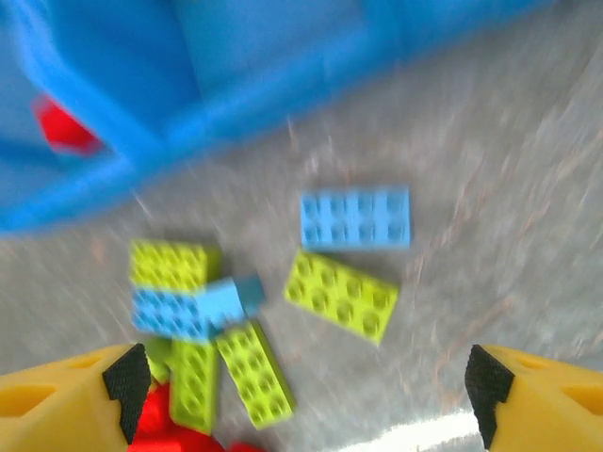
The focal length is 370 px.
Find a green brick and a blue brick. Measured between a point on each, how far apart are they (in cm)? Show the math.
Green brick: pixel (341, 296), depth ≈ 21.5 cm
Blue brick: pixel (355, 217), depth ≈ 21.1 cm
Difference across the image ≈ 4.6 cm
Depth difference = 21.5 - 21.1 = 0.4 cm
Total distance = √(difference across the image² + depth difference²) = √(4.6² + 0.4²) = 4.6 cm
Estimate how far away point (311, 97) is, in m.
0.206
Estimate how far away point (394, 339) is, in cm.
22.3
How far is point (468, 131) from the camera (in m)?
0.207
